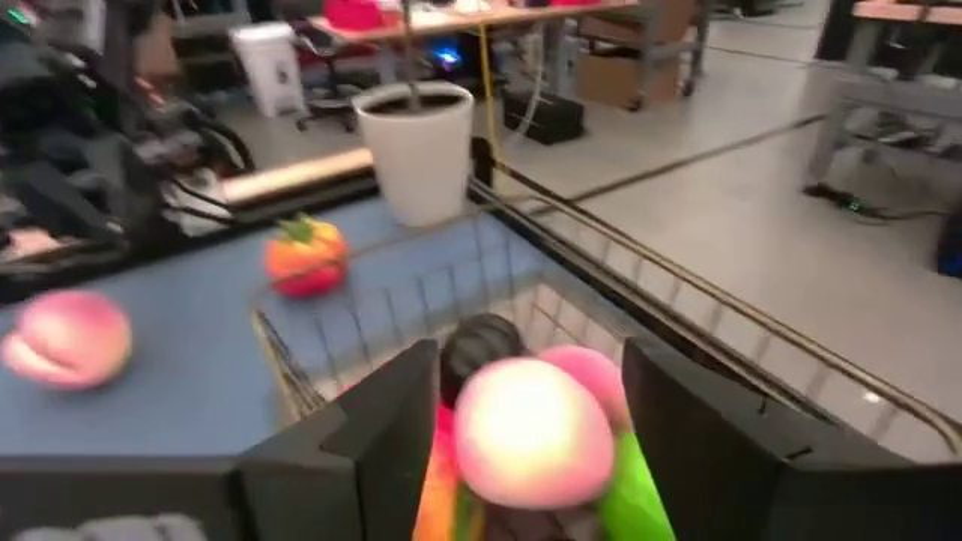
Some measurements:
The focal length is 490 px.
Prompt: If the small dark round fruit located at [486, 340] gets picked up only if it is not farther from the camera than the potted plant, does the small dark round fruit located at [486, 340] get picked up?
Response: Yes

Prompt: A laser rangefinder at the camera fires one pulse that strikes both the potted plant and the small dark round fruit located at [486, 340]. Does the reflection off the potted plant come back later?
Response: Yes

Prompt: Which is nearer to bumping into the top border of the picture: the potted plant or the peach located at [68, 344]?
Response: The potted plant

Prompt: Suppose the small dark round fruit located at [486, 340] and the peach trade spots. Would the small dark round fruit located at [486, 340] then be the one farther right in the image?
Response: No

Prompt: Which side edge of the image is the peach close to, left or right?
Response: Left

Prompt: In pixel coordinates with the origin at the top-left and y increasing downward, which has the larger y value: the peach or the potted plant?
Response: The peach

